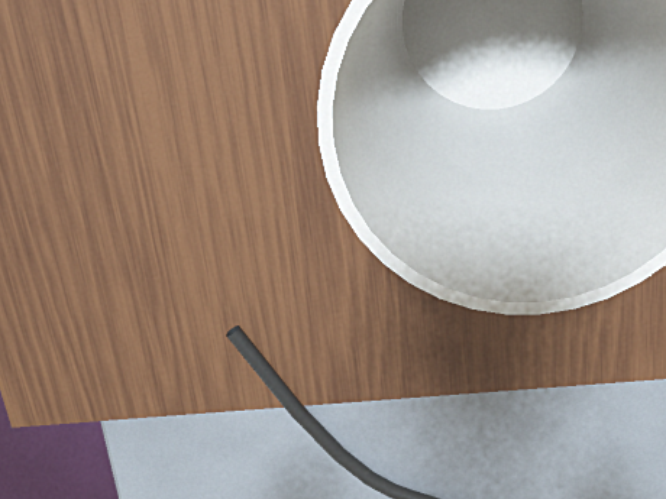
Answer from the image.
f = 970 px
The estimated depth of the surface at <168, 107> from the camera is 12.3 in.
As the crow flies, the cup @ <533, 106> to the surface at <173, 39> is 4.5 in.
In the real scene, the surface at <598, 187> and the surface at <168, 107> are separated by 5.7 in, point to point.
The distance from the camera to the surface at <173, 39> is 12.0 in.
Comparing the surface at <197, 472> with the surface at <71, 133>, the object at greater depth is the surface at <197, 472>.
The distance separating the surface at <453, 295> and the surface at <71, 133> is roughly 6.4 in.
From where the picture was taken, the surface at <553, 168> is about 10.1 in away.
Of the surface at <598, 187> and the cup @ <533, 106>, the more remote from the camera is the cup @ <533, 106>.
